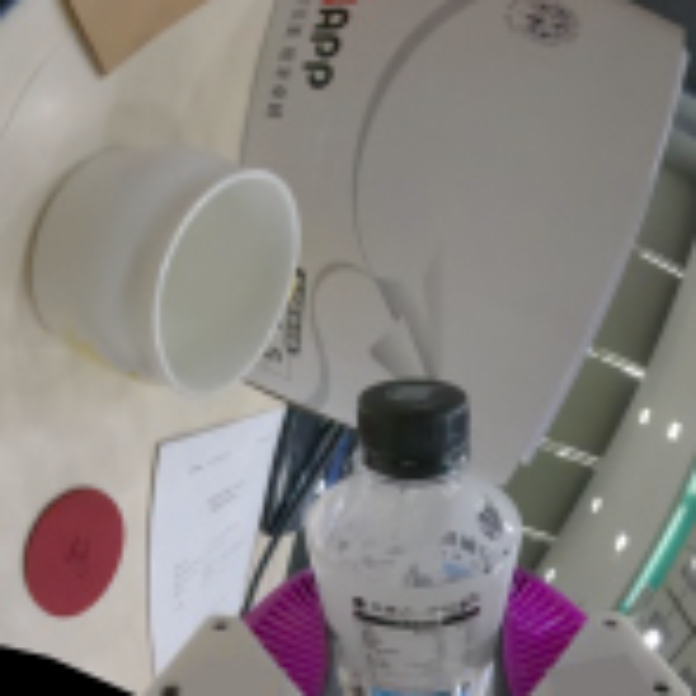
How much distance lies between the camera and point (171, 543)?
283 millimetres

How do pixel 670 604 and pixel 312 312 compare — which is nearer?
pixel 312 312

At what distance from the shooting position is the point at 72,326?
0.120 m

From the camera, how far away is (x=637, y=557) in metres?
2.622

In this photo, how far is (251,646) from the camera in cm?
7.9

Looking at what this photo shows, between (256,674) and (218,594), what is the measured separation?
0.400m

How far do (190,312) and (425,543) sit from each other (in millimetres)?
139

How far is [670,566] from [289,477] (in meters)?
3.348

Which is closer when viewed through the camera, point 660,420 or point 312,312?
point 312,312

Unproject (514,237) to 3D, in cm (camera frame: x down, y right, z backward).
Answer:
(-5.5, 7.7, -18.0)

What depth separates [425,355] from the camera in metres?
0.229

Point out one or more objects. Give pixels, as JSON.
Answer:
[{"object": "capped water bottle", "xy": [416, 585]}, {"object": "white cup", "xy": [171, 265]}]

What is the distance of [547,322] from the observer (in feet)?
0.620

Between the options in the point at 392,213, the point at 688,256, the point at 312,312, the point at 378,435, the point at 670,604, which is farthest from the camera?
the point at 688,256

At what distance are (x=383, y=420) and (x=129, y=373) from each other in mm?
94

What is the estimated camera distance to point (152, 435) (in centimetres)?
24.2

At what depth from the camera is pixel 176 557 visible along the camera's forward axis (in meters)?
0.294

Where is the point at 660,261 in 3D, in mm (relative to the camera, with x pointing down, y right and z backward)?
(-1198, 3629, -3785)
